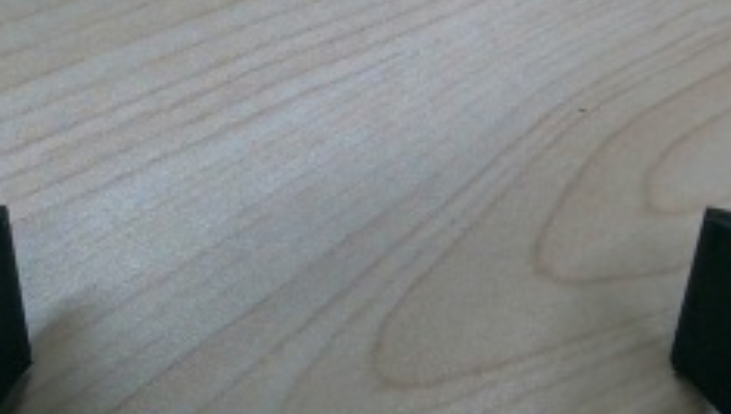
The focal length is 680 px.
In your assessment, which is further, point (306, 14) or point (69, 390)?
point (306, 14)

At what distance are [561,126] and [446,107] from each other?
1.5 centimetres

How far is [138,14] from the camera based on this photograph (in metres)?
0.096

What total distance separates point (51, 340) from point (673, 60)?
0.091 metres

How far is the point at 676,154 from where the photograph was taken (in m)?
0.094

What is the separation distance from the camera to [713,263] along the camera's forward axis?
7.0cm

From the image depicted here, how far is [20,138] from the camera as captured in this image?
0.085m

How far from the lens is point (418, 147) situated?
90 millimetres

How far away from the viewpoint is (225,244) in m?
0.081

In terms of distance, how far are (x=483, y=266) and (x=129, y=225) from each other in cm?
4.4

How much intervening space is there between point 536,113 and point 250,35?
4.1 cm

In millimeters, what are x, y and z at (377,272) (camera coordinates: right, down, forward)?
(1, 8, 82)

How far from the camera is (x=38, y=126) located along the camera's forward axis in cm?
8.6

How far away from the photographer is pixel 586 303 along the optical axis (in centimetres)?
8.3

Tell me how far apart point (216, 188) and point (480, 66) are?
0.041 meters

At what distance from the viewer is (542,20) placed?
0.336ft

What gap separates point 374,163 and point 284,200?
0.013m

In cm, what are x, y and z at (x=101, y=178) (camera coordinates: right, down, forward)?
(-3.4, -0.4, 8.3)

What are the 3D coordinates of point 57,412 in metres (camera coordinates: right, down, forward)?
(-0.034, 0.023, 0.070)
